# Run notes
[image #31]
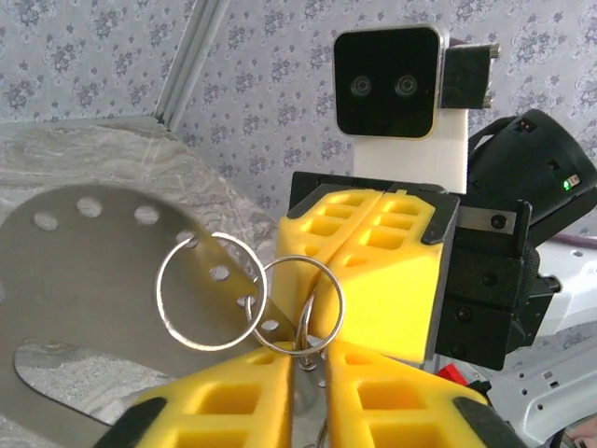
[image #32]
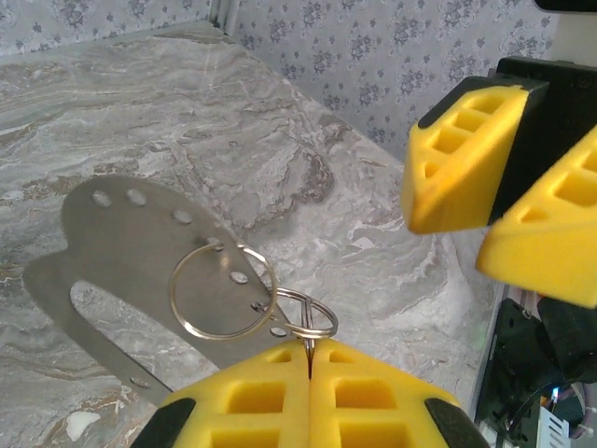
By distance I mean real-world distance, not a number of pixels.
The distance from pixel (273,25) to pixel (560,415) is 0.805 m.
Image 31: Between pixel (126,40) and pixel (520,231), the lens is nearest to pixel (520,231).
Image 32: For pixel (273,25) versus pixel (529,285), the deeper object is pixel (273,25).
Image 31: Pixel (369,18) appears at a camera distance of 0.635 m.
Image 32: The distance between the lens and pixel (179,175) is 0.460 m.
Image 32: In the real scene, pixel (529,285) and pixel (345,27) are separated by 0.691 m, point to point.
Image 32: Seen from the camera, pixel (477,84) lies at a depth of 0.140 m.
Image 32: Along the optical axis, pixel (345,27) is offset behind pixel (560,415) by 0.226 m.
